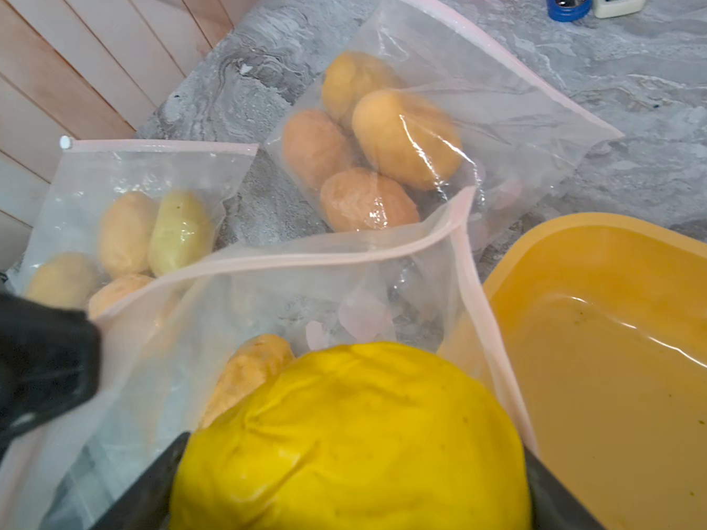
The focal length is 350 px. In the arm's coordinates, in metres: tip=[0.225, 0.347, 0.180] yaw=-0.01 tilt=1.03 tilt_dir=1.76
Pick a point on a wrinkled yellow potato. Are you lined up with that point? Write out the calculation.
Wrinkled yellow potato: at (353, 419)
Where the gripper would land if lowered straight down: (347, 451)
Gap right in the picture ≈ 0.012 m
Gap up in the picture ≈ 0.004 m
Picture right, in the arm's axes = (cos(yaw), sin(yaw)) = (cos(-0.01), sin(-0.01)) = (1.000, -0.010)
Picture up, in the arm's axes = (-sin(yaw), cos(yaw)) = (0.010, 1.000)
Move = gap right * picture right + gap up * picture up = 0.012 * (1.000, -0.010) + 0.004 * (0.010, 1.000) = (0.012, 0.004) m
Goal = tip + move = (0.225, 0.347) + (0.012, 0.004) = (0.237, 0.351) m
Length of the move = sqrt(0.012^2 + 0.004^2) = 0.013 m
Lined up (within 0.02 m)? 0.013 < 0.02, so yes
